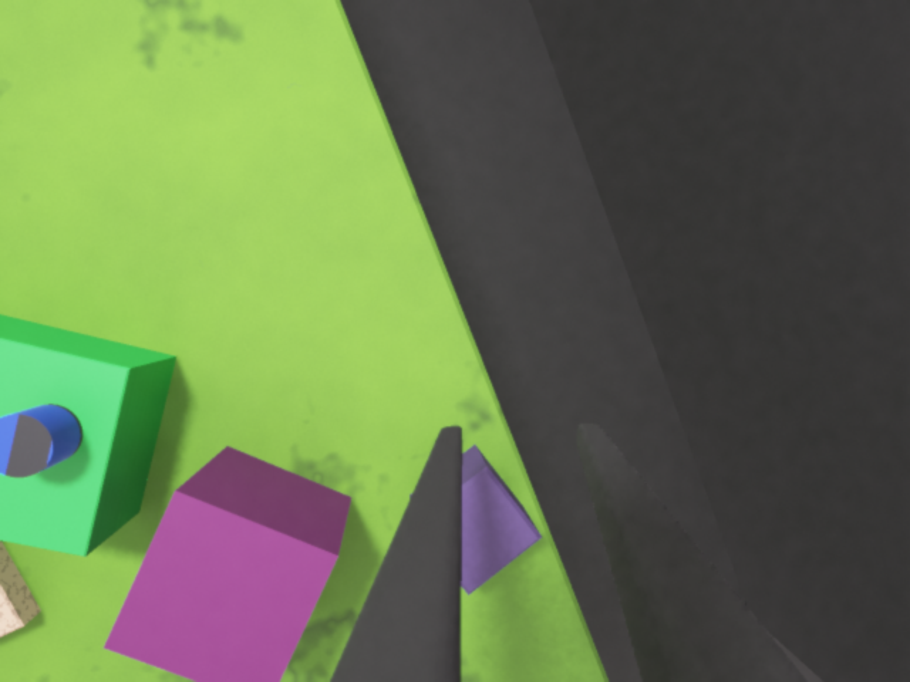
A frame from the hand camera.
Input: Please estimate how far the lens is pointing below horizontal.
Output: 83°
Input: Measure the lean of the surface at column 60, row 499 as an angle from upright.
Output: 90°
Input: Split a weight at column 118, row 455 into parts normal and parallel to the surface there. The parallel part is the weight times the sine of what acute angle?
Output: 90°
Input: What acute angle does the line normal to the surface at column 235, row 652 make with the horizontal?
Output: 90°
